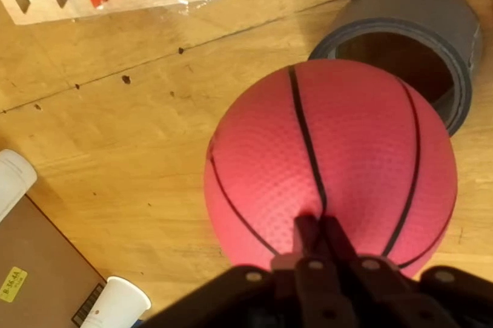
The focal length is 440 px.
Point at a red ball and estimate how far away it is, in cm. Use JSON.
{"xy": [330, 143], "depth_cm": 16.5}
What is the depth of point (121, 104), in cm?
43.1
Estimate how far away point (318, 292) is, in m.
0.108
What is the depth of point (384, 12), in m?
0.222
